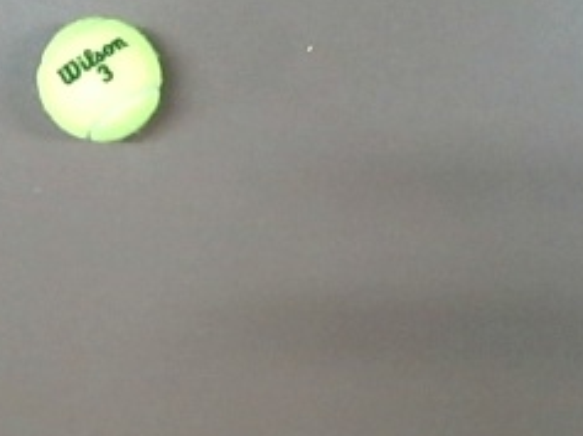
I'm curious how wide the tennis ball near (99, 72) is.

~6.6cm.

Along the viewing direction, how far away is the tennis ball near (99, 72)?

~50.3cm.

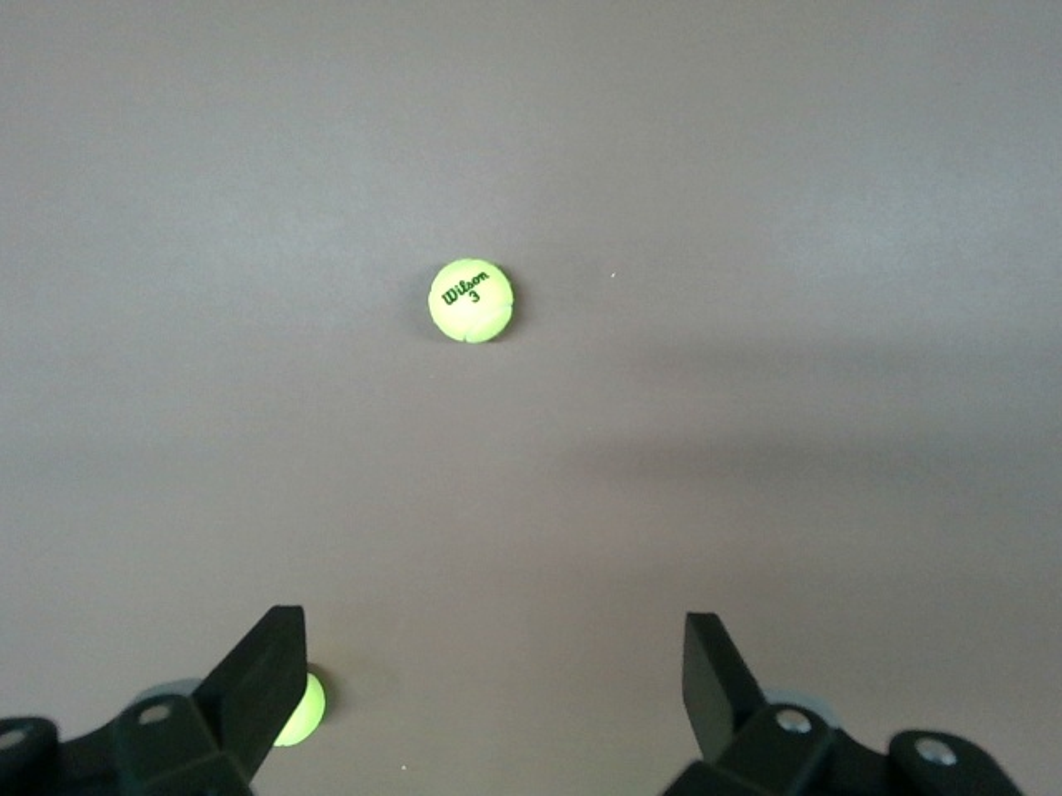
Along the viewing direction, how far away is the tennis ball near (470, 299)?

~50.1cm.

